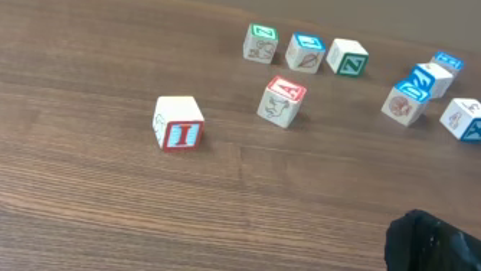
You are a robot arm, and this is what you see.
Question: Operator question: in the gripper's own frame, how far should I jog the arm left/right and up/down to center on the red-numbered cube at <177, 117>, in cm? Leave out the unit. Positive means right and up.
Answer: (0.2, -11.4)

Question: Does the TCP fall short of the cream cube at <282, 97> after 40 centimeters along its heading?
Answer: No

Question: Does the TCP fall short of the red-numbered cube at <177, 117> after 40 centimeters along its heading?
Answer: No

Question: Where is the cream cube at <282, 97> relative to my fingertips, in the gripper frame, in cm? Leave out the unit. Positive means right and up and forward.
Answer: (9.3, -12.7, 28.4)

